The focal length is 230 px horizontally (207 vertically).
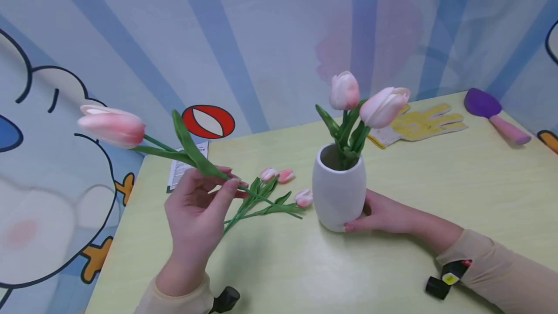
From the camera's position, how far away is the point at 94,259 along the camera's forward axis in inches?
19.52

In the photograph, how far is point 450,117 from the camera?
56.8cm

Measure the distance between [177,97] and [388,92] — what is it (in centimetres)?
50.3

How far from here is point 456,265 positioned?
0.328m

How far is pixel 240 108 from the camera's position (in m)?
0.595

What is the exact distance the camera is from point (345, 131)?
27.9cm

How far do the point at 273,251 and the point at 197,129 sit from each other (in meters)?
0.417

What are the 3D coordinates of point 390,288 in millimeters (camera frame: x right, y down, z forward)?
(185, 242, 375)

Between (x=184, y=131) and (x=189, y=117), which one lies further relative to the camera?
(x=189, y=117)

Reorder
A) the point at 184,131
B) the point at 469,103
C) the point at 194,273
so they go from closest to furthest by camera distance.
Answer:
1. the point at 184,131
2. the point at 194,273
3. the point at 469,103

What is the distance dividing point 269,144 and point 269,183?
5.81 inches

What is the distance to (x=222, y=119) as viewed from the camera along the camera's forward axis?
2.056 feet

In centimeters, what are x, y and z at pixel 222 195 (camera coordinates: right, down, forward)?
(-6.9, 5.1, 27.3)

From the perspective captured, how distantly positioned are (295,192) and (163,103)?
1.358 feet

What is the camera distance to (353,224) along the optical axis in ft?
1.231

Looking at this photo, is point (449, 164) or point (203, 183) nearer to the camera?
point (203, 183)

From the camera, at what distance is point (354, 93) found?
240 mm

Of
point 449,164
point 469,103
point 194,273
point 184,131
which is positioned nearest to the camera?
point 184,131

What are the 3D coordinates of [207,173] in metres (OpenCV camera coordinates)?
(-0.082, 0.020, 0.255)

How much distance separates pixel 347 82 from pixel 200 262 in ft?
0.961

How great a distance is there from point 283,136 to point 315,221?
0.271 m

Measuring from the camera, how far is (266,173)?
54.8 centimetres

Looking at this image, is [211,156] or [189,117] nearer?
[189,117]
